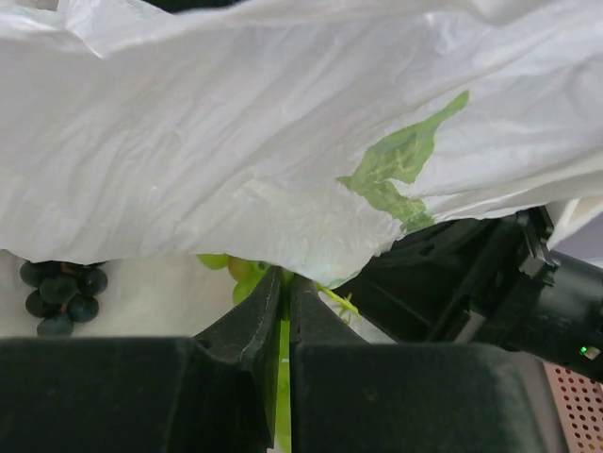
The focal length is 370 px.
By my estimate, the surface at (431, 391) is 3.0 centimeters from the camera.
By my estimate, the surface at (5, 300) is 21.7 centimeters from the camera.
By my estimate, the surface at (575, 417) is 62.1 centimeters from the camera.
By my estimate, the surface at (406, 328) is 21.6 centimeters from the camera.
By my estimate, the surface at (482, 332) is 17.8 centimeters from the camera.
